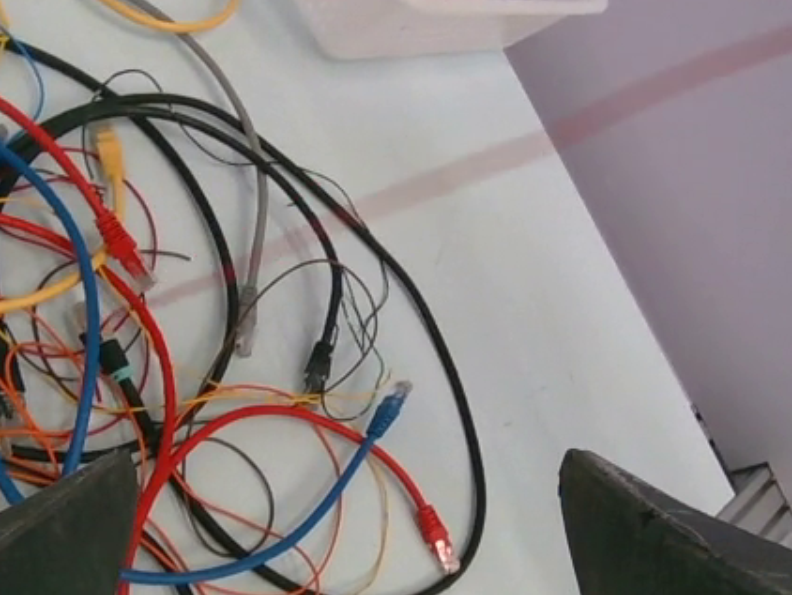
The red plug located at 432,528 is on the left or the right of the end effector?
Right
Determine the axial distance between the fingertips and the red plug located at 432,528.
About 5.5 inches
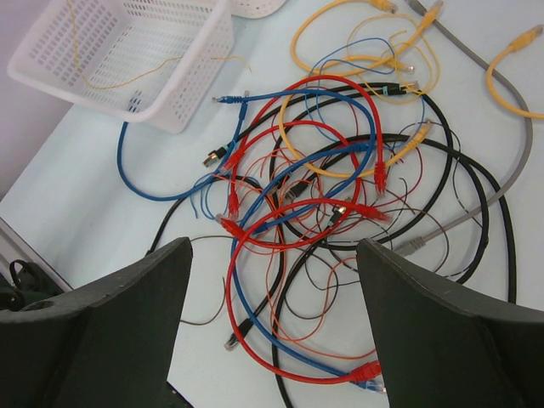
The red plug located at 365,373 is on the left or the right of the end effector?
Right
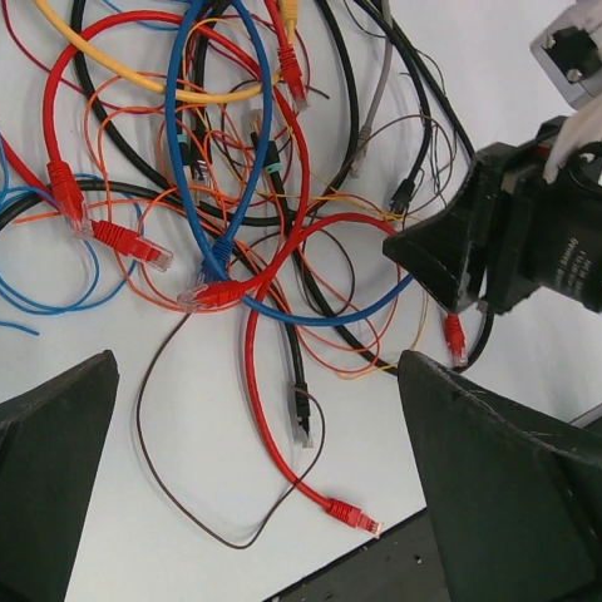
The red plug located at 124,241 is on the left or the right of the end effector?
Left
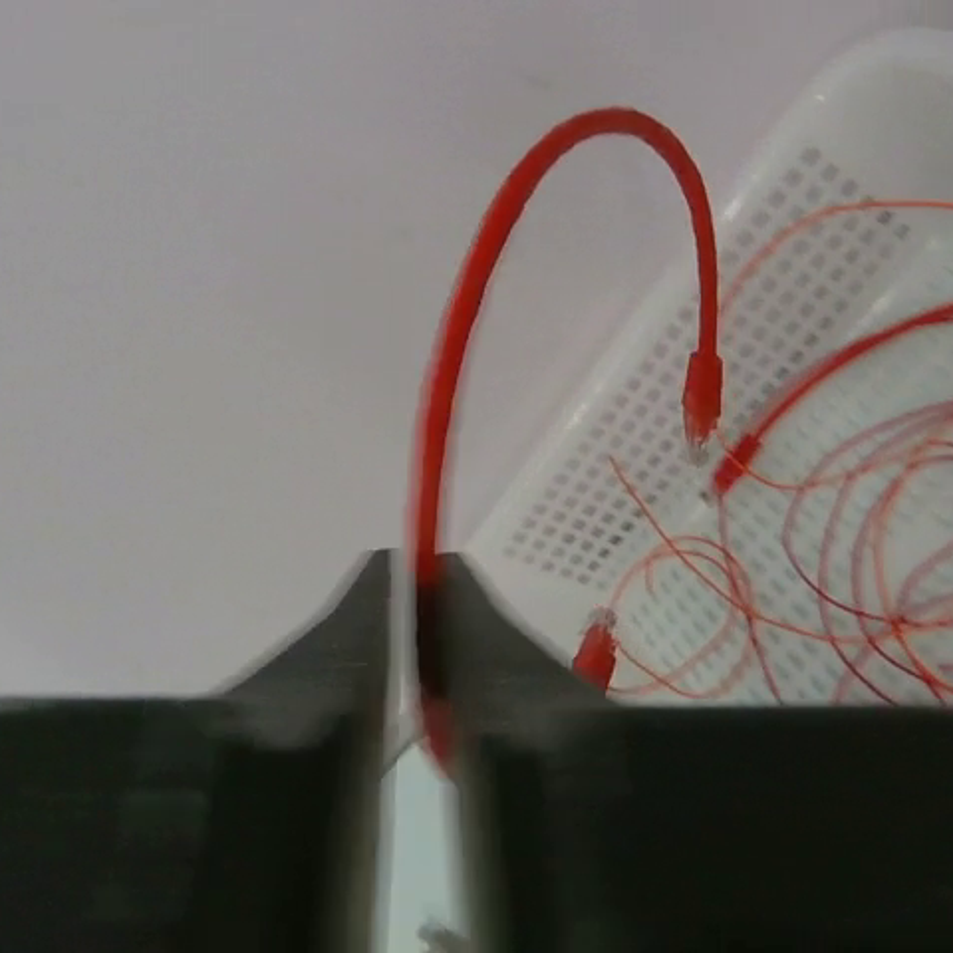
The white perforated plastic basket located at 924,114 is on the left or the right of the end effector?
Right
